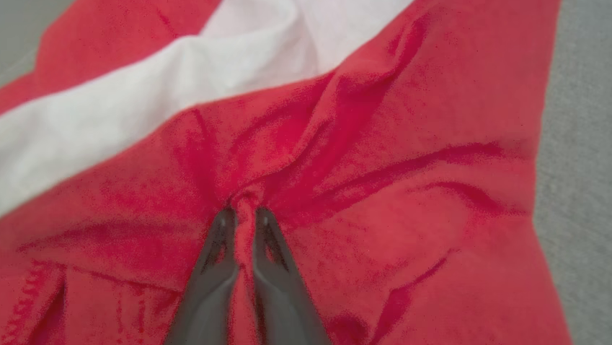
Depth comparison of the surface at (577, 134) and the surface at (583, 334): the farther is the surface at (577, 134).
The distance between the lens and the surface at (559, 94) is 6 inches.
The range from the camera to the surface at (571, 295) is 5 inches.
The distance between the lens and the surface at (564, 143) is 6 inches.
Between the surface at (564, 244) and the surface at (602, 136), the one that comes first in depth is the surface at (564, 244).
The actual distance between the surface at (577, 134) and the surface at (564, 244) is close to 2 inches.
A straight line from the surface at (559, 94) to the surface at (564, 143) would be 1 inch long.
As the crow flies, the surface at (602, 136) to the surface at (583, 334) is 3 inches.
